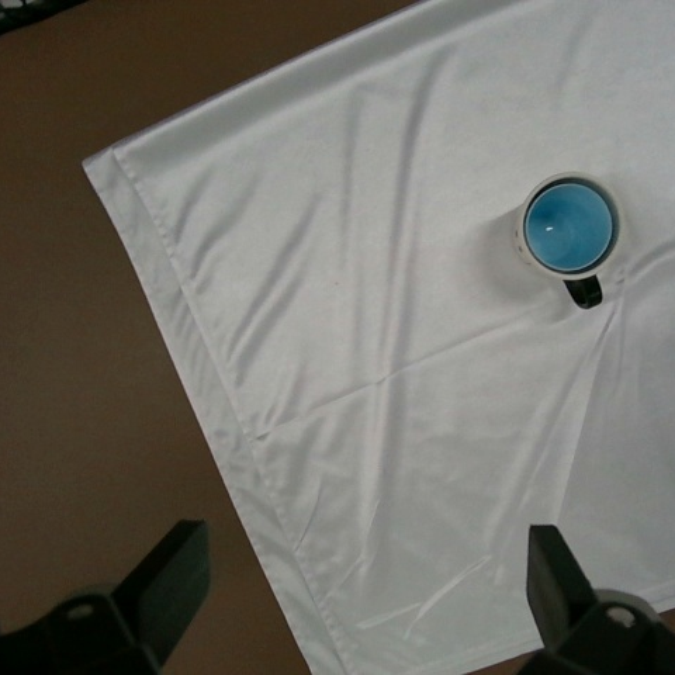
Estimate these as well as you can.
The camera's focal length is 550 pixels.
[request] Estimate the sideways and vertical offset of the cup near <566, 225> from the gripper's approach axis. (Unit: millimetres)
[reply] To center the cup near <566, 225> on the tool axis, the gripper moves 156 millimetres right and 139 millimetres up.
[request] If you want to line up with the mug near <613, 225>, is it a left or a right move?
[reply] right
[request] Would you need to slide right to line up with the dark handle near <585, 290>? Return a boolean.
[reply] true
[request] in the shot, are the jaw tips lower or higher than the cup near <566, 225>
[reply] The jaw tips are lower in the shot.
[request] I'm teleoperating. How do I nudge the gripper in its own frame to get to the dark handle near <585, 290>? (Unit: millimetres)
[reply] The gripper should go 177 millimetres right, 81 millimetres up and 346 millimetres forward.
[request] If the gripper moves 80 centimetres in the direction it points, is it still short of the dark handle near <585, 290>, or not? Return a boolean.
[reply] false
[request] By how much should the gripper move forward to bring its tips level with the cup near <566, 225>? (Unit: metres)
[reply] Something like 0.342 metres.
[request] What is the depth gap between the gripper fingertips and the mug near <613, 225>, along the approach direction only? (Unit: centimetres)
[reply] 33.3 centimetres ahead.
